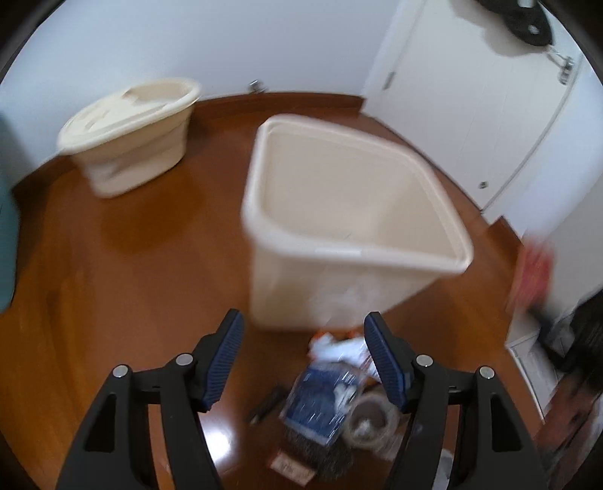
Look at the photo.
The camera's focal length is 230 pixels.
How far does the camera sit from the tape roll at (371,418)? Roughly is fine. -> about 26 cm
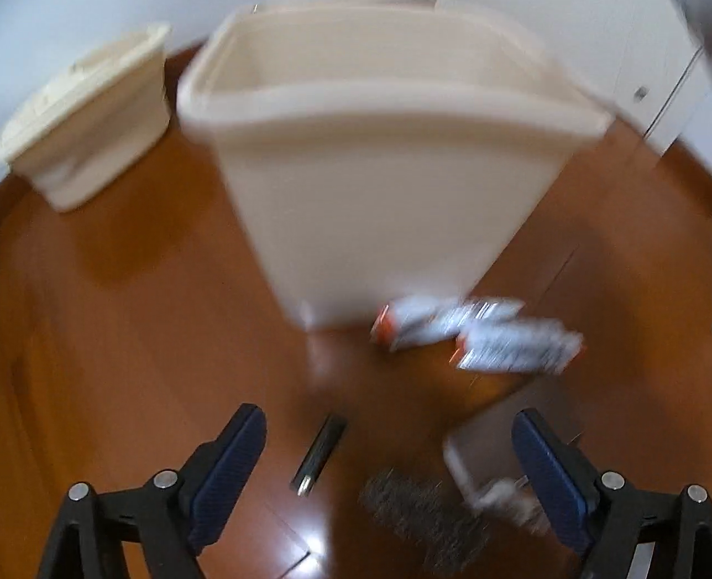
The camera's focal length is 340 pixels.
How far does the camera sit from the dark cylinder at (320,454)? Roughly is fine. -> about 24 cm
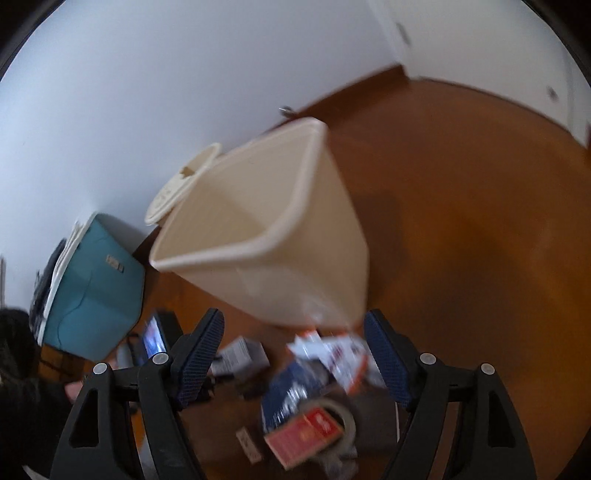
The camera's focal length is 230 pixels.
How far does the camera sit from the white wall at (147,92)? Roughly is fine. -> about 54 cm
